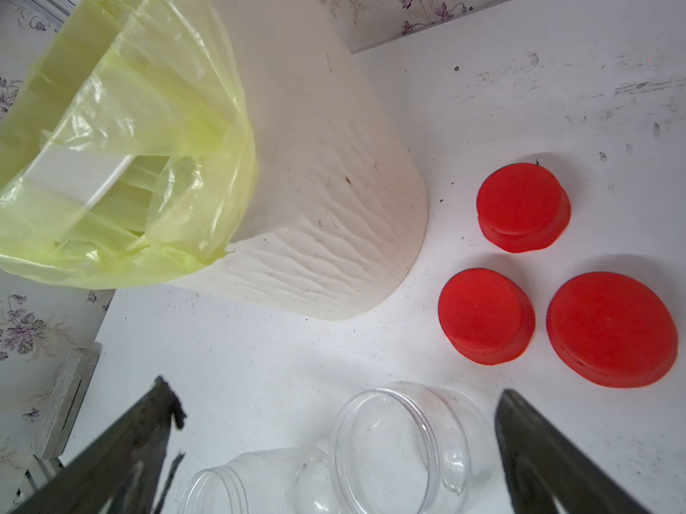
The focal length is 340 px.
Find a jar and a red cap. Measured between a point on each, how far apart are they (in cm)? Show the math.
Jar: at (413, 445), depth ≈ 17.8 cm
Red cap: at (610, 324), depth ≈ 22.4 cm
Offset across the image ≈ 14.6 cm
Depth offset = 22.4 − 17.8 = 4.6 cm
Distance = √(offset across the image² + depth offset²) = √(14.6² + 4.6²) = 15.3 cm
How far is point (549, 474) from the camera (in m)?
0.07
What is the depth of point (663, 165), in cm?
26.5
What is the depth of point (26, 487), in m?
0.62
